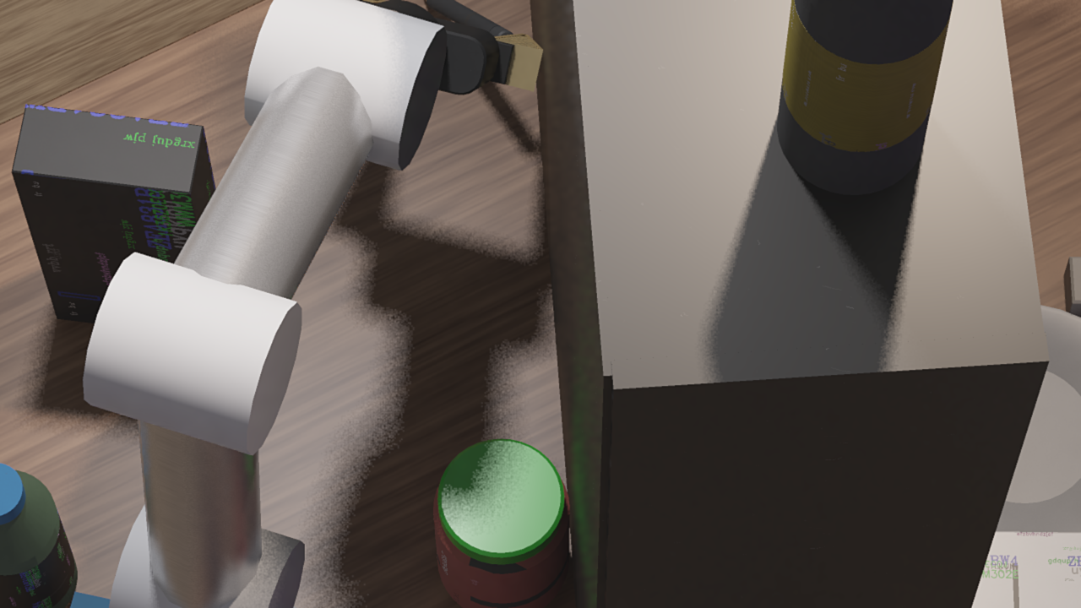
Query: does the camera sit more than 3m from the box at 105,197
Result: Nope
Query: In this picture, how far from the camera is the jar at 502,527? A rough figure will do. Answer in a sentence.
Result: The jar at 502,527 lies at roughly 2.0m from the camera.
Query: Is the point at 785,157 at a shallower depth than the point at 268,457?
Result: Yep
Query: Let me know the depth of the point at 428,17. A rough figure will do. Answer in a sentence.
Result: From the lens, the point at 428,17 is about 1.9m away.
